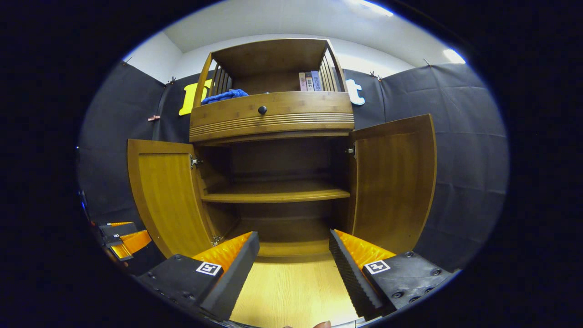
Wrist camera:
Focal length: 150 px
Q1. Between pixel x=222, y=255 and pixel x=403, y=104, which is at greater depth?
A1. Pixel x=403, y=104

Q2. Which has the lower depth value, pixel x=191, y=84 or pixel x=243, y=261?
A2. Pixel x=243, y=261

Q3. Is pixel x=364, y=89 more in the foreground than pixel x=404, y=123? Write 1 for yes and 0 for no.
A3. 0

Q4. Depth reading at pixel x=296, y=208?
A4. 34.0 inches

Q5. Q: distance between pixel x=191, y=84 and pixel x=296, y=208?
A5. 51.4 inches

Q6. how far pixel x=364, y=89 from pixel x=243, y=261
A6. 54.5 inches

